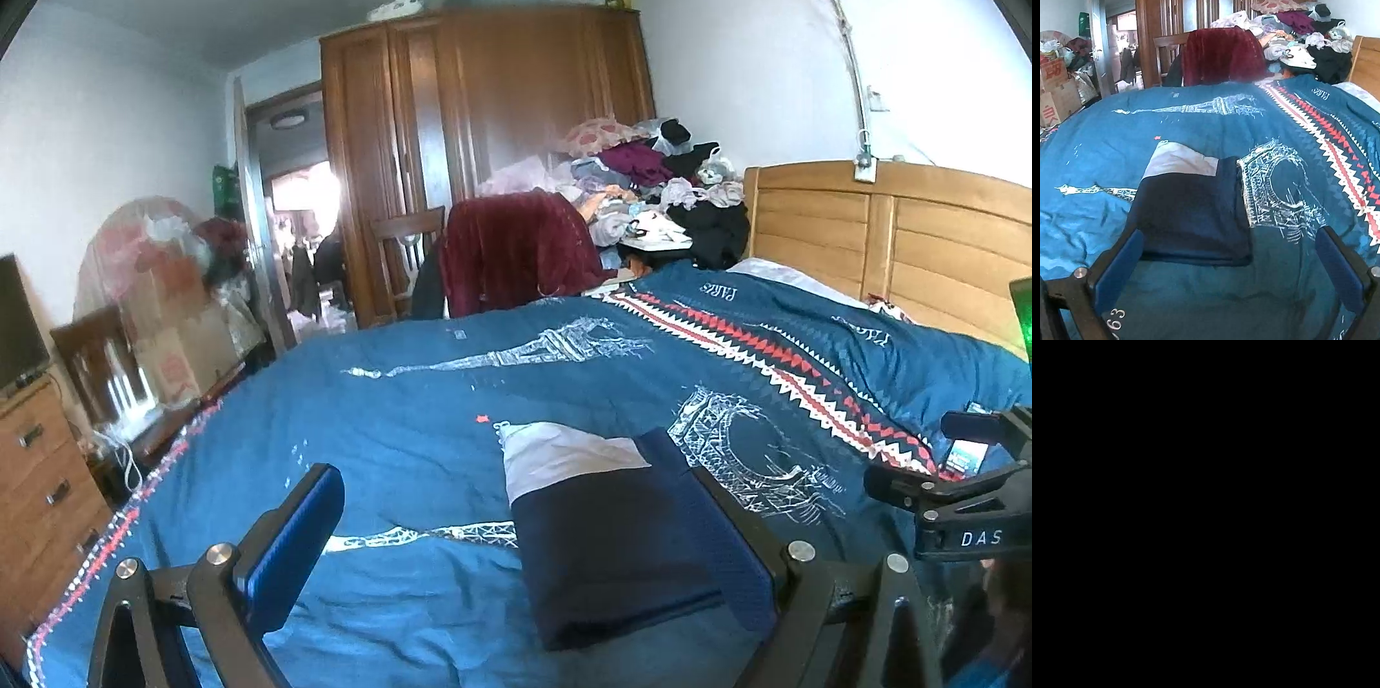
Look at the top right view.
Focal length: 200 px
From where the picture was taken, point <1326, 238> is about 86 mm away.
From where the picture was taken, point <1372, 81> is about 846 mm away.
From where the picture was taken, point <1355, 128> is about 553 mm away.
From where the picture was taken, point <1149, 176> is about 511 mm away.
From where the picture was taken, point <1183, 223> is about 388 mm away.
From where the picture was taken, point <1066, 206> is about 463 mm away.
